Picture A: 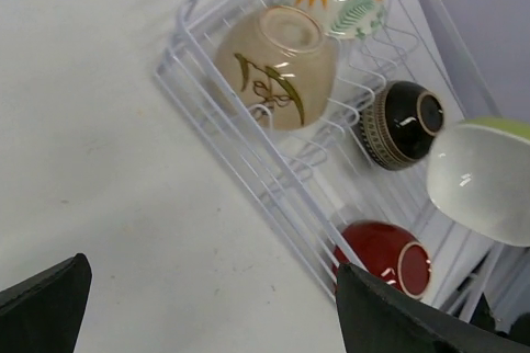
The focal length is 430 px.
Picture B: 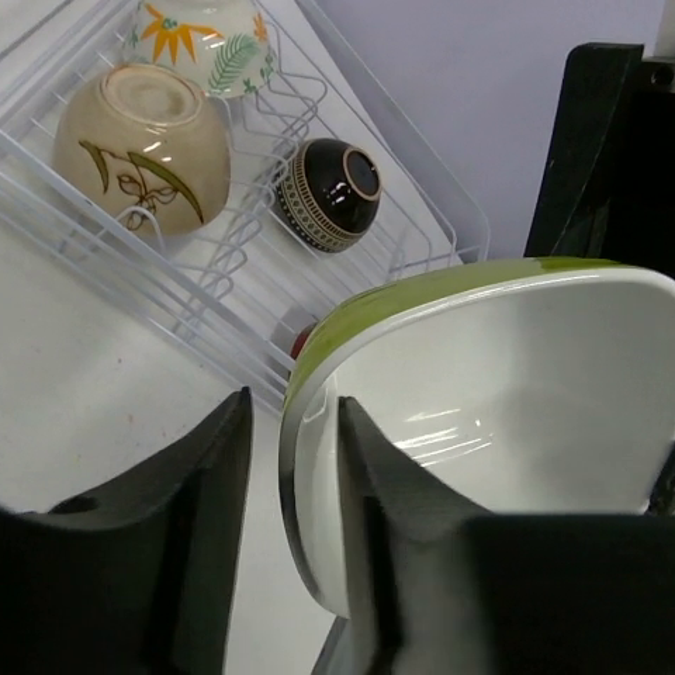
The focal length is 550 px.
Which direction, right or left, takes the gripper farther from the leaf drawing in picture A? Left
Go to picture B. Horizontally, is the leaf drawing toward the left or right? Left
